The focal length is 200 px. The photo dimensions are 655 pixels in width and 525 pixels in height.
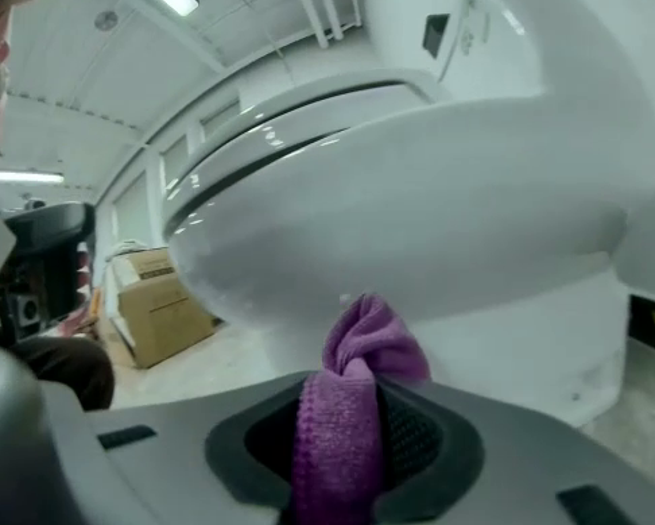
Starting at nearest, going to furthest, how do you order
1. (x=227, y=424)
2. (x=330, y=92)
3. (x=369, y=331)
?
(x=227, y=424), (x=369, y=331), (x=330, y=92)

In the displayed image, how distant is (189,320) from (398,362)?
1483 mm

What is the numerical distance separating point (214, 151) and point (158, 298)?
1.29 m

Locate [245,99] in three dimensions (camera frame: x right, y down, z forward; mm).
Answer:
(-967, -1871, 1941)

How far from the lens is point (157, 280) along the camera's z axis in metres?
1.05

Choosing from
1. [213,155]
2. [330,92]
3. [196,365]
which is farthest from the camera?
[196,365]

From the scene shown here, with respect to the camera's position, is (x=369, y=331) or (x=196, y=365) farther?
(x=196, y=365)

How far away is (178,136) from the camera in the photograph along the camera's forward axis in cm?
235.1

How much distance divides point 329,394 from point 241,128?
0.20 m

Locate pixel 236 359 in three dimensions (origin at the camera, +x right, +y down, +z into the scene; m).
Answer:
(-0.398, 0.413, 0.797)

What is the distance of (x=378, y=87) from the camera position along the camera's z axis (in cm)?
13.2

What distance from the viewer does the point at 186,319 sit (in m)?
1.18

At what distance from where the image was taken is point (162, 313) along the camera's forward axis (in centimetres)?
103.0

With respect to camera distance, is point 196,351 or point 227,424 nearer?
point 227,424

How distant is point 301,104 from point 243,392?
19.1cm

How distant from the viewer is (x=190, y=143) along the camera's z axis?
7.175 feet

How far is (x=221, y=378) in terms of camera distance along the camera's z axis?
2.122 ft

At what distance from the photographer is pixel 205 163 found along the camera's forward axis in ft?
0.54

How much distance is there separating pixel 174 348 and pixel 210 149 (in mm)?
1353

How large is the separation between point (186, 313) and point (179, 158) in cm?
250.8

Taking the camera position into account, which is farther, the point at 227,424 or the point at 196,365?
the point at 196,365

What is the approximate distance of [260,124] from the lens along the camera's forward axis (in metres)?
0.15

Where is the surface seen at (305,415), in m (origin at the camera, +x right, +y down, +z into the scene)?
(-0.010, 0.060, 0.069)
